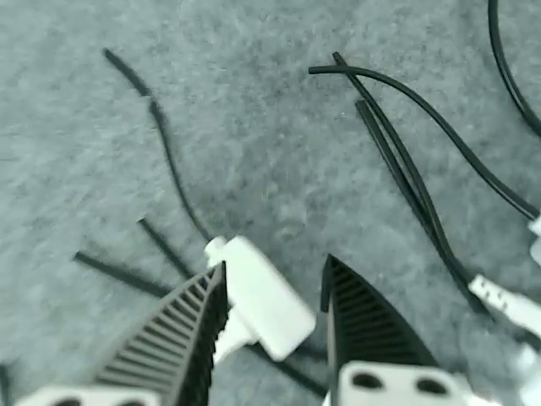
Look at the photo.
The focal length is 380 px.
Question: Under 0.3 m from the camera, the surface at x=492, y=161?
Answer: Yes.

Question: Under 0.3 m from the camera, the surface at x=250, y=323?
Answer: Yes.

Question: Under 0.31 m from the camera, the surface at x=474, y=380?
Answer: Yes.

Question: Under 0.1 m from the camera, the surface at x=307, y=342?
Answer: No.

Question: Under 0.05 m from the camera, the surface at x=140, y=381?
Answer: No.

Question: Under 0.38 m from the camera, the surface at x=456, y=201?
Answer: Yes.

